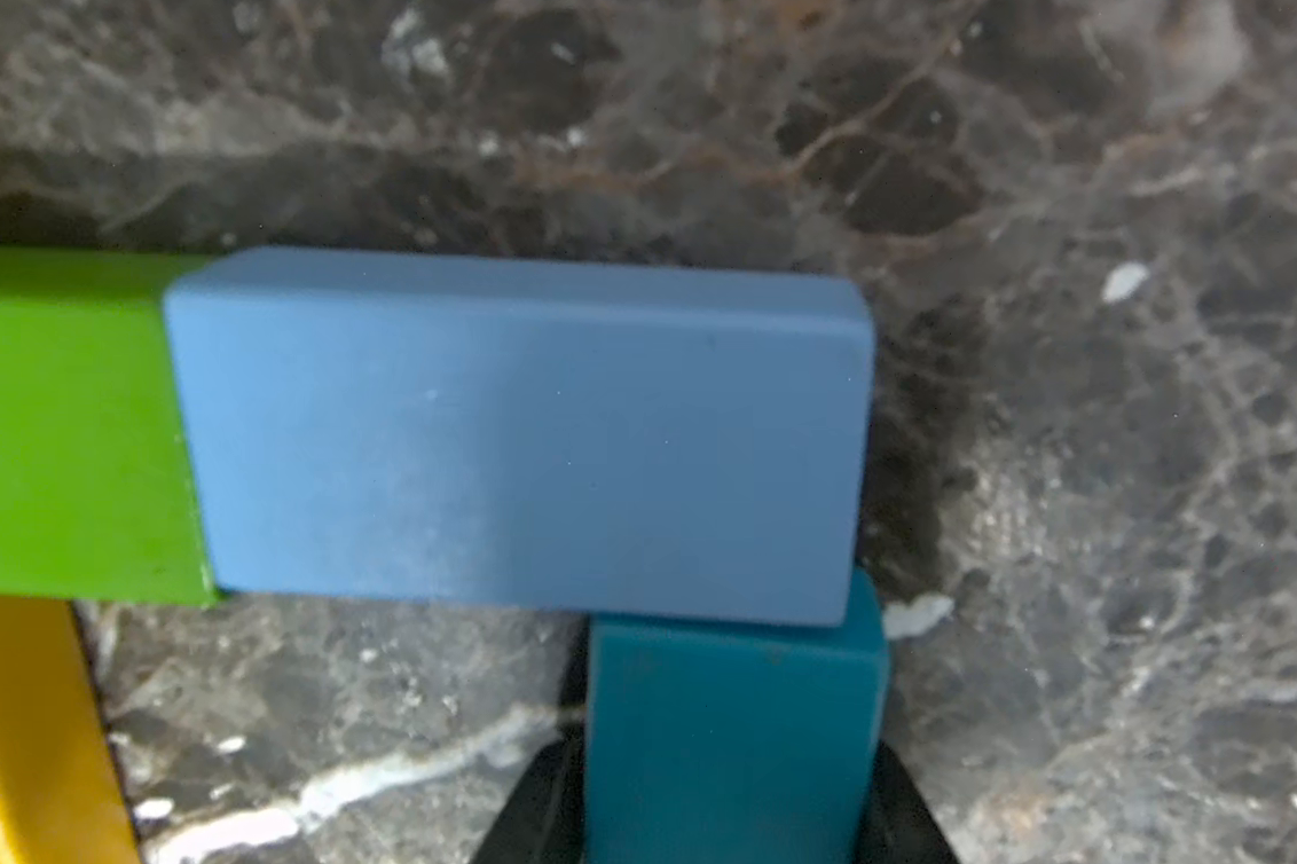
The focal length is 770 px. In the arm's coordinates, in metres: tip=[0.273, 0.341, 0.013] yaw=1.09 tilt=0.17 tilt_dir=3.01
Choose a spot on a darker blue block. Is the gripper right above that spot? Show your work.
Darker blue block: at (722, 790)
Where the gripper would land: (711, 762)
Gap right in the image ≈ 0.002 m
Gap up in the image ≈ 0.012 m (measured parallel to the ground, though from here the point appears below the landing spot)
Image right, in the arm's axes = (cos(yaw), sin(yaw)) = (cos(1.09), sin(1.09)) = (0.462, 0.887)
Image up, in the arm's axes = (-sin(yaw), cos(yaw)) = (-0.887, 0.462)
Move = gap right * image right + gap up * image up = 0.002 * (0.462, 0.887) + 0.012 * (-0.887, 0.462) = (-0.010, 0.007) m
New position = tip + move = (0.273, 0.341) + (-0.010, 0.007) = (0.263, 0.348) m
Length of the move = sqrt((-0.010)^2 + 0.007^2) = 0.012 m
Lined up (within 0.02 m)? 0.012 < 0.02, so yes
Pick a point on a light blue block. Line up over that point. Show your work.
Light blue block: at (524, 441)
Where the gripper would land: (711, 762)
Gap right in the image ≈ -0.016 m
Gap up in the image ≈ 0.047 m
Image right, in the arm's axes = (cos(yaw), sin(yaw)) = (cos(1.09), sin(1.09)) = (0.462, 0.887)
Image up, in the arm's axes = (-sin(yaw), cos(yaw)) = (-0.887, 0.462)
Move = gap right * image right + gap up * image up = -0.016 * (0.462, 0.887) + 0.047 * (-0.887, 0.462) = (-0.049, 0.008) m
New position = tip + move = (0.273, 0.341) + (-0.049, 0.008) = (0.224, 0.349) m
Length of the move = sqrt((-0.049)^2 + 0.008^2) = 0.050 m
Lined up to begin with (within 0.02 m)? 0.050 >= 0.02, so no
